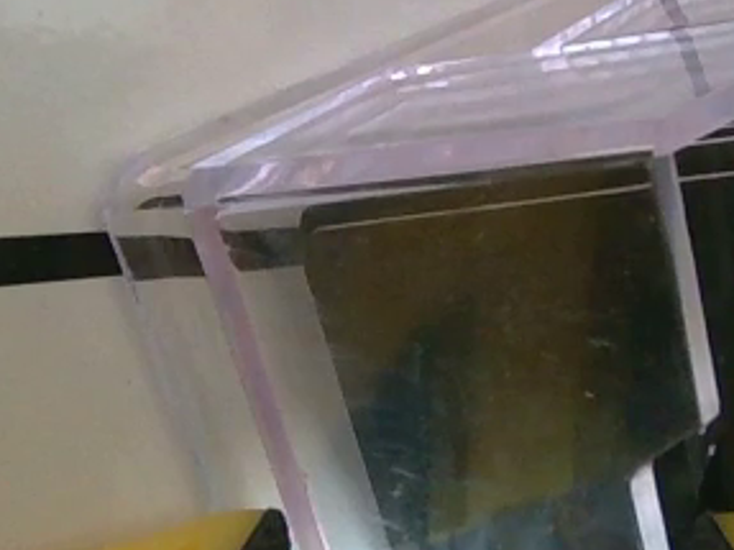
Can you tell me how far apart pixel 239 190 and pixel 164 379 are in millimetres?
19

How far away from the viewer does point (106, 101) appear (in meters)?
0.09

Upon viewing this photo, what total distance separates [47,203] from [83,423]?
0.77 inches

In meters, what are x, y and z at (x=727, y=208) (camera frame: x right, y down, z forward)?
(0.029, -0.005, 0.080)

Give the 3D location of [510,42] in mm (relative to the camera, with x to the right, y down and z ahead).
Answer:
(17, -27, 115)

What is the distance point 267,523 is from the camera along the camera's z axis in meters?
0.09

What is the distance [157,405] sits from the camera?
3.82 inches

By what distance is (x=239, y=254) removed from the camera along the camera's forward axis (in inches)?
3.82

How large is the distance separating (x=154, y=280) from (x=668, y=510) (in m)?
0.05

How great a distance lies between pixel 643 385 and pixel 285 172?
36 mm

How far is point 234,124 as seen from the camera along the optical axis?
0.324ft

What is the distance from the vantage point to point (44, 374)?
0.09 m

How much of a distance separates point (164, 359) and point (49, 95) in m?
0.03

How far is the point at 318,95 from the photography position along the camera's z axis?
4.12 inches

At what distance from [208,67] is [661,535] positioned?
0.06 m

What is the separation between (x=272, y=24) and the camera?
0.329 feet

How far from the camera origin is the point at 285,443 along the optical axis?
10.3 centimetres

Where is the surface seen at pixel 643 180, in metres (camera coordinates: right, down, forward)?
(0.020, -0.007, 0.070)
